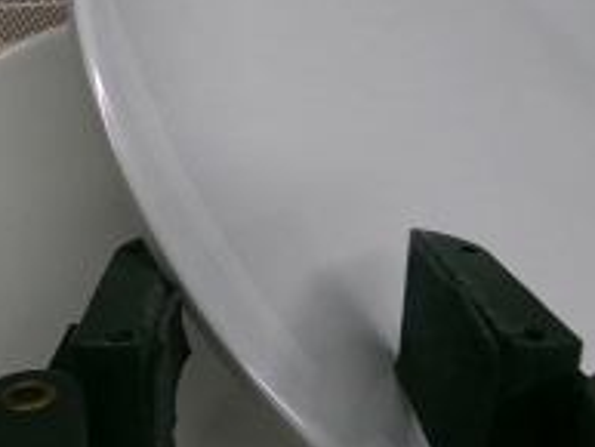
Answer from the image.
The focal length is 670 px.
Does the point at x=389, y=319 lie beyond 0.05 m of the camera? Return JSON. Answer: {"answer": true}
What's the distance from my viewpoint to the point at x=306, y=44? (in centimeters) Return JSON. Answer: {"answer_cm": 13.7}
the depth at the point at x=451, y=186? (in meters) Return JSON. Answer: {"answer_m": 0.151}
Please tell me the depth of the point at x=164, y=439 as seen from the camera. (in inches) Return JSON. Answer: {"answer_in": 3.1}
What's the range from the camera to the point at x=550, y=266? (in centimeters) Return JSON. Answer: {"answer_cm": 15.9}
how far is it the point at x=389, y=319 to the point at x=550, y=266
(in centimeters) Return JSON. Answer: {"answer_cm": 6.7}
